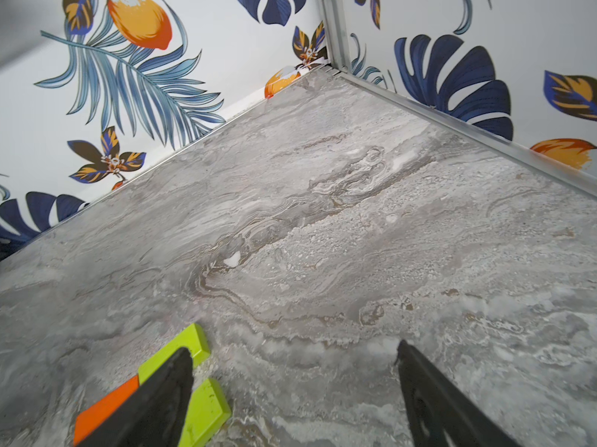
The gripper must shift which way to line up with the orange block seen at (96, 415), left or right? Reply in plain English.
Left, I think.

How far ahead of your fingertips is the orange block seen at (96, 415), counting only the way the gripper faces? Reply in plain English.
It's 59 millimeters.

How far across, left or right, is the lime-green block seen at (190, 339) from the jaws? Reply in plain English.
From here, 101 millimeters left.

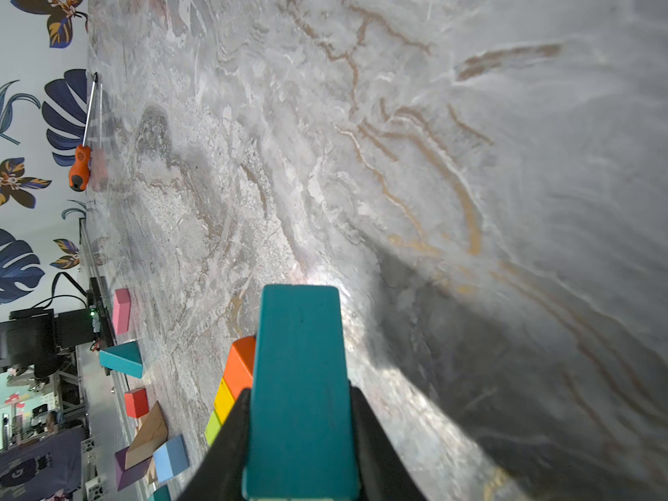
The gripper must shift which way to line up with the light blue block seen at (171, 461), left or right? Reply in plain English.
Left, I think.

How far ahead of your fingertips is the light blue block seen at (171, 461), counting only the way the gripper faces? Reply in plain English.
It's 86 millimeters.

